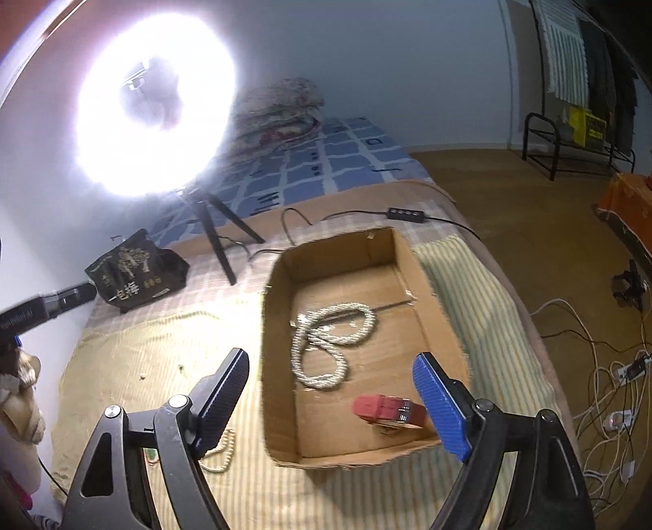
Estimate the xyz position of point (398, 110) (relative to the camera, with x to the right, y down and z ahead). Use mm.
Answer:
(450, -1099, 1277)

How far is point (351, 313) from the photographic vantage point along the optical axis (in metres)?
0.312

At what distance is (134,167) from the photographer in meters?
0.290

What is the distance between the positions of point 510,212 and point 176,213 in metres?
1.433

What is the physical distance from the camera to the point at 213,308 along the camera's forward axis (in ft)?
1.254

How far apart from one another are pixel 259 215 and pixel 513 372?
0.579 metres

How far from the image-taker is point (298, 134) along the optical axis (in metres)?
0.964

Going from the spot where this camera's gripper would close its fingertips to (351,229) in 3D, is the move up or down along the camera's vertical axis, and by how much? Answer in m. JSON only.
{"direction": "up", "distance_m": 0.133}

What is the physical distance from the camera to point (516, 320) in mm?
247

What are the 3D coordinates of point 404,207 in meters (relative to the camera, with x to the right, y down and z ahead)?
(0.148, -0.148, 0.459)

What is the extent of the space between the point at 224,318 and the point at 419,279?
0.286 metres

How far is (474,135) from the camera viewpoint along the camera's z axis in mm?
1351

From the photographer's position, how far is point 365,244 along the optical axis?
33.9 centimetres

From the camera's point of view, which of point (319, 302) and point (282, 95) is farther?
point (282, 95)

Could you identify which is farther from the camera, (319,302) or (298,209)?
(298,209)

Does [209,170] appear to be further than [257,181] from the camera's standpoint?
Yes

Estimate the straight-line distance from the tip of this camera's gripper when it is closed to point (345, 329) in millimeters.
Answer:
173

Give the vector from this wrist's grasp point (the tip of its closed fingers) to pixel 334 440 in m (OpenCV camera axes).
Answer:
(0.006, 0.118, 0.085)

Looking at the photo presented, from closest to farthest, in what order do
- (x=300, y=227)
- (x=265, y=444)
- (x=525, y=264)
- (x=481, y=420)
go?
(x=481, y=420)
(x=265, y=444)
(x=300, y=227)
(x=525, y=264)

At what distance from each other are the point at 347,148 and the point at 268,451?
3.074ft

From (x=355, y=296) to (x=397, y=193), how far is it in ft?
0.980

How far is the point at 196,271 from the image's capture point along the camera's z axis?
48.4cm

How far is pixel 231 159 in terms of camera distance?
3.283ft

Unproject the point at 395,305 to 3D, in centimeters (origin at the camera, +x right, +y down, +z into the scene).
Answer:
(8.5, 2.7, 30.5)

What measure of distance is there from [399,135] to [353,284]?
1508mm

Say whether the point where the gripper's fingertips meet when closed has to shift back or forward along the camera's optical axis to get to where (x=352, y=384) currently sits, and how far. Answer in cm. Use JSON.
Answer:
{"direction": "forward", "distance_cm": 12.3}

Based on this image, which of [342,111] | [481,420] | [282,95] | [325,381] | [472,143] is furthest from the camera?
[472,143]
